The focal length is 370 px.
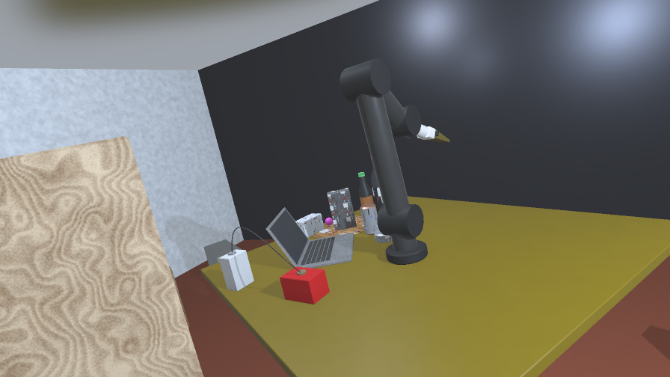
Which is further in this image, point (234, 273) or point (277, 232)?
point (277, 232)

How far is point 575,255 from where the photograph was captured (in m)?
1.030

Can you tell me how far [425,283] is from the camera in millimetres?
1056

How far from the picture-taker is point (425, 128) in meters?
1.414

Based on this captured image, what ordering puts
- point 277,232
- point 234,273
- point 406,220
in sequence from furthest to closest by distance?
point 277,232
point 234,273
point 406,220

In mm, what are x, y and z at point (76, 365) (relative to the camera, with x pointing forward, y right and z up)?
(443, -309, -211)

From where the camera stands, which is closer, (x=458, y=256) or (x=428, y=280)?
(x=428, y=280)

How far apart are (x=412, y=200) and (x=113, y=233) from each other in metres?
1.676

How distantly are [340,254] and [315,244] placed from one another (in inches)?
8.33

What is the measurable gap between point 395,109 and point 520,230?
23.65 inches

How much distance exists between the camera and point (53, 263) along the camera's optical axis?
1.402 feet

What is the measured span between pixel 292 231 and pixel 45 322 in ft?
3.629

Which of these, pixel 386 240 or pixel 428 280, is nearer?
pixel 428 280

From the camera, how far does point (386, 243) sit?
1.439 m

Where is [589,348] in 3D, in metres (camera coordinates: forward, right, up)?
(1.954, 1.341, -0.841)

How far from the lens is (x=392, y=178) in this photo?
3.843 feet

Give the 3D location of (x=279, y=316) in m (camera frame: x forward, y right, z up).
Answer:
(1.050, -0.158, -0.363)

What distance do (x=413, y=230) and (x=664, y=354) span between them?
64.01 inches

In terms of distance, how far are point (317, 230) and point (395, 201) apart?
0.670 metres

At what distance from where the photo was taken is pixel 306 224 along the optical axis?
5.663 ft

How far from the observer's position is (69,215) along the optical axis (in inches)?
17.05

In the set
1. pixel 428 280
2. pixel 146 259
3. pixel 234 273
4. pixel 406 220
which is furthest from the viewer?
pixel 234 273

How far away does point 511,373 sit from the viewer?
0.662m
